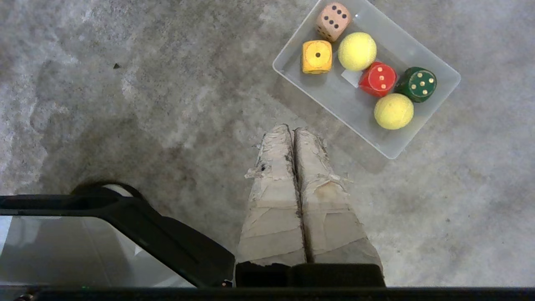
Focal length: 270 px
To swap the places of the beige die near (332,21) and the dark green die near (416,84), which way in the image must the beige die near (332,21) move, right or left? Answer in JSON. Answer: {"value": "right"}
Would a gripper starting at the left edge of the image have more or less risk of hitting the dark green die near (416,84) than one at the right edge? Answer in JSON. Answer: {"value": "less"}
Which has less clearance from the photo's top edge, the red die near (378,79) or the beige die near (332,21)? Answer in JSON. Answer: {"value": "the beige die"}
Which way, right or left, should you tell someone standing in front of the camera and facing it to turn so the red die near (378,79) is straight ahead? Answer in JSON. Answer: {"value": "left"}
